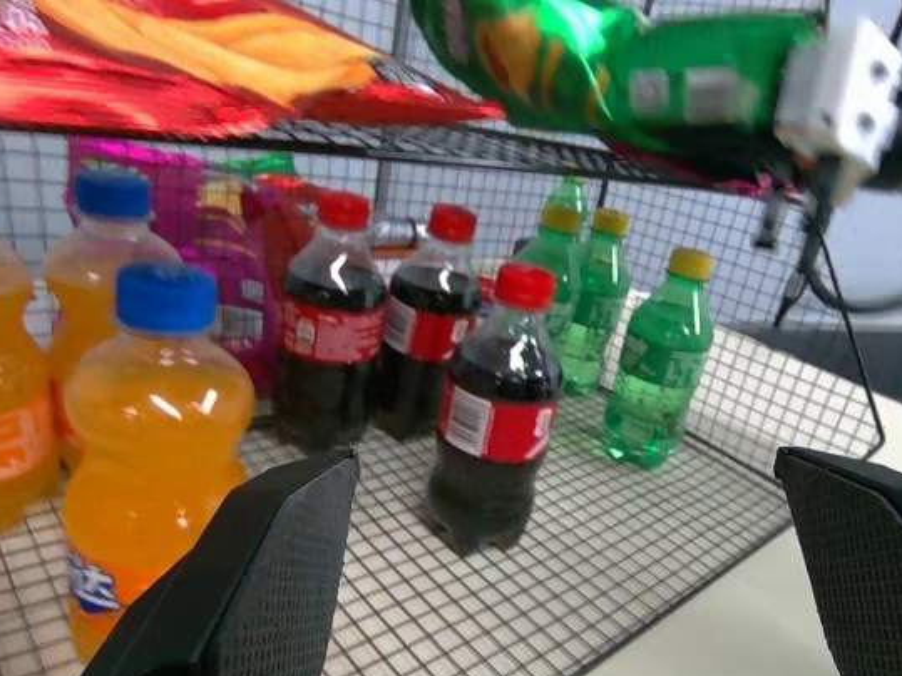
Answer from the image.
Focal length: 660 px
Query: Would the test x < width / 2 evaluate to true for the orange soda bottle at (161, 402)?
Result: Yes
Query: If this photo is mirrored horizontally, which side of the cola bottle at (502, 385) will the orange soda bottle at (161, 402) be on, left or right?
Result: Right
